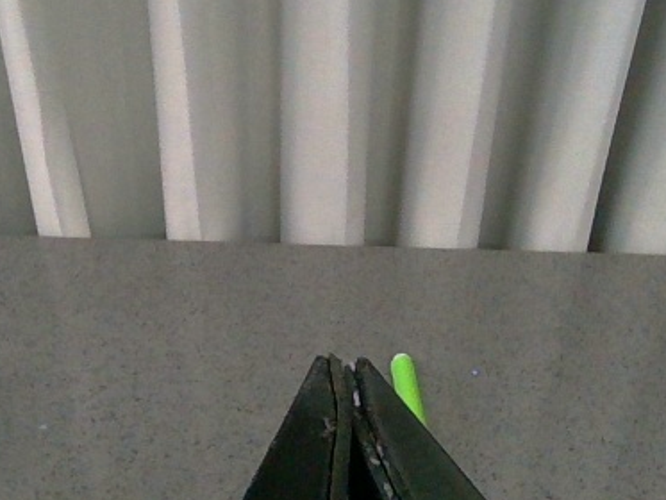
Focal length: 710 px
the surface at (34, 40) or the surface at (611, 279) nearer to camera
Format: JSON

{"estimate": "surface at (34, 40)"}

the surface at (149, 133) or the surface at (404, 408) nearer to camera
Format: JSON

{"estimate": "surface at (404, 408)"}

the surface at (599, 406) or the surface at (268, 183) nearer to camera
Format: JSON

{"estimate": "surface at (599, 406)"}

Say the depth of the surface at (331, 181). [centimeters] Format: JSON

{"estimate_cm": 62.1}

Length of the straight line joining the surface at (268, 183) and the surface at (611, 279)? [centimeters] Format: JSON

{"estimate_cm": 31.0}

